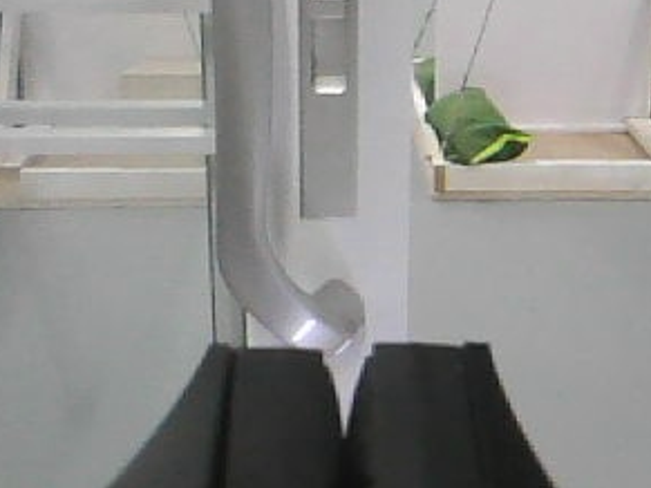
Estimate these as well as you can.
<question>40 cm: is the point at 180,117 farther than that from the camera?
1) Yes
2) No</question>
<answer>1)</answer>
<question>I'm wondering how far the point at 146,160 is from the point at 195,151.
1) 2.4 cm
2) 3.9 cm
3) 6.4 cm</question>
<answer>1)</answer>
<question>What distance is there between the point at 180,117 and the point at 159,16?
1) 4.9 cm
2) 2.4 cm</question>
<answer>1)</answer>
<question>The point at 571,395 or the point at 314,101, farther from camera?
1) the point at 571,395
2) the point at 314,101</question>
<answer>1)</answer>
